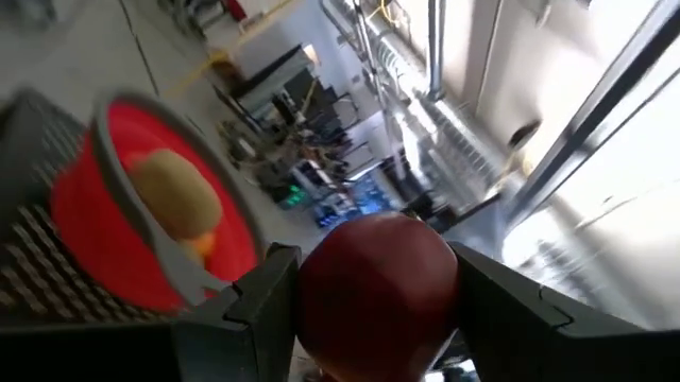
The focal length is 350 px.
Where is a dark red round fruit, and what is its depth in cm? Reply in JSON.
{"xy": [376, 281], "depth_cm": 7.7}
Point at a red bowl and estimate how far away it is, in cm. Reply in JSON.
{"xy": [117, 240], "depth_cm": 20.6}
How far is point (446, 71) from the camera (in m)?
4.36
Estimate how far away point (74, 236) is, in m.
0.22
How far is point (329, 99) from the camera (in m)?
5.32
